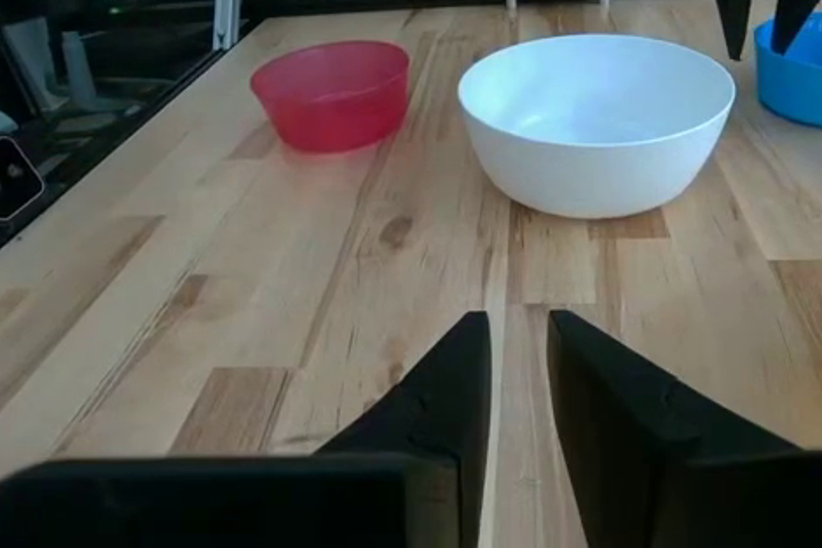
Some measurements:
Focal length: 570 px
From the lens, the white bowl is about 0.407 meters away.
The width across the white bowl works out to 0.138 meters.
